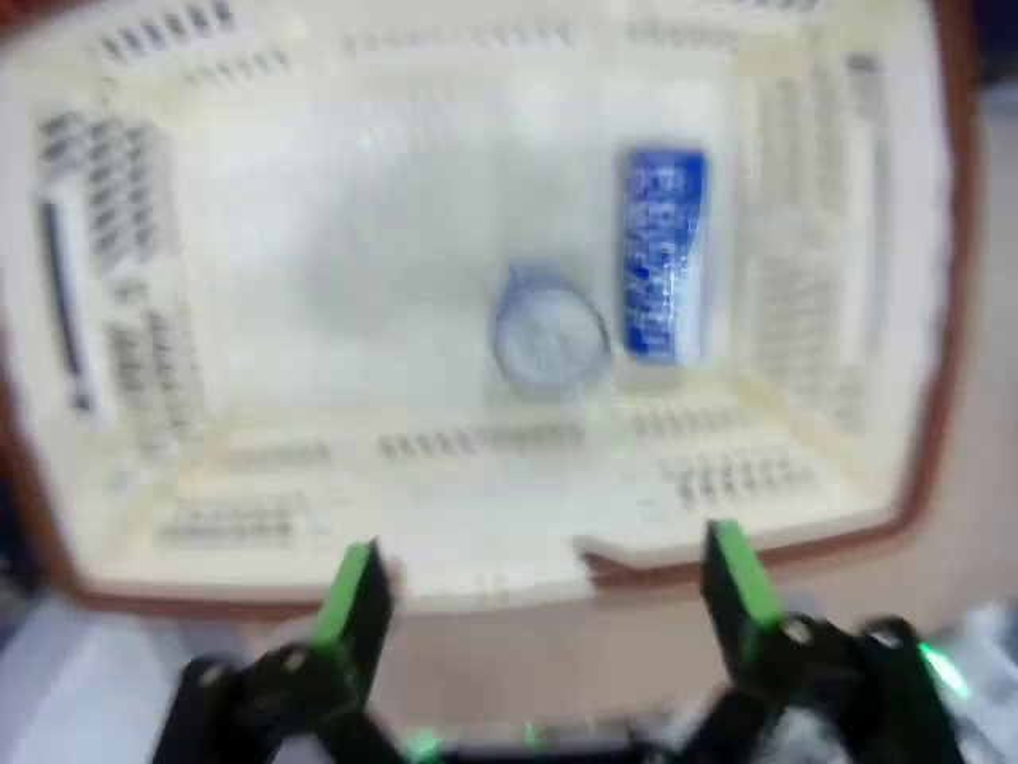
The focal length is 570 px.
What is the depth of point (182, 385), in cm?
31.2
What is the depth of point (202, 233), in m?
0.335
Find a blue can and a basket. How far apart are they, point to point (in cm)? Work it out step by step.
Blue can: pixel (665, 179), depth ~ 30.7 cm
Basket: pixel (271, 207), depth ~ 33.7 cm
Difference across the image ~ 24.4 cm
Depth difference = 33.7 - 30.7 = 3.0 cm
Distance = sqrt(difference across the image**2 + depth difference**2) = sqrt(24.4**2 + 3.0**2) = 24.6 cm
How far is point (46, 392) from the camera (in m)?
0.184
